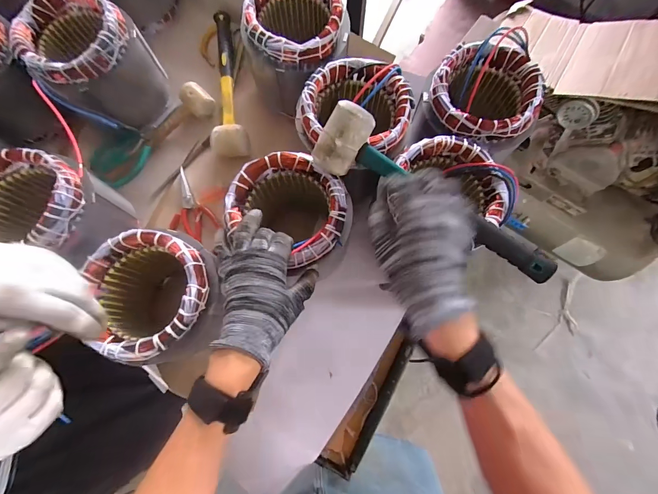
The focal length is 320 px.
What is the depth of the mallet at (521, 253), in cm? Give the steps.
Edges: (316, 141), (557, 266)
True size ≈ 29.6 cm
Apparent size = √((557 - 316)² + (266 - 141)²) = 271 px
Distance = focal length · true size / apparent size = 320 · 29.6 / 271 = 35.0 cm
